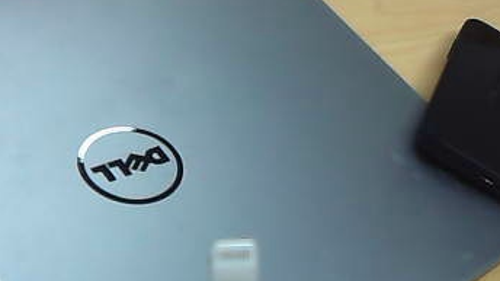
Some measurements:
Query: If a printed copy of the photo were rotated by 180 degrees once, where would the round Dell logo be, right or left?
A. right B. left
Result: A. right
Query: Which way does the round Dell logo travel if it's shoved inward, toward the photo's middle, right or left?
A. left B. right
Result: B. right
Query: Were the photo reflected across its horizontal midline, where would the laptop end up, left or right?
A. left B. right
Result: A. left
